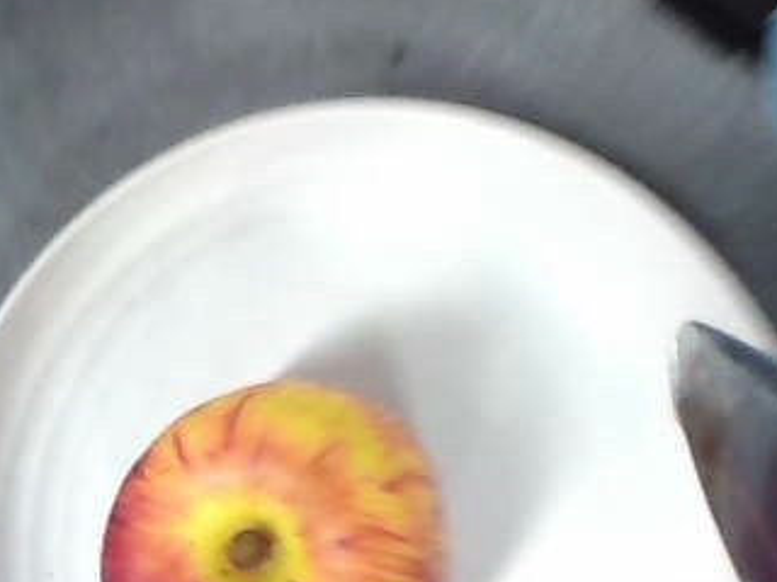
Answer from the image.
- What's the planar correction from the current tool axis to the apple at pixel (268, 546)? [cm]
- Left 0.7cm, down 6.8cm
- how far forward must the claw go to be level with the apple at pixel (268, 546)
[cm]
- 4.3cm
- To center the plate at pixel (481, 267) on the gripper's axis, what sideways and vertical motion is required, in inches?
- Right 1.7in, down 2.0in
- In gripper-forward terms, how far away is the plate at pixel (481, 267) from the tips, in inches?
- 4.6in
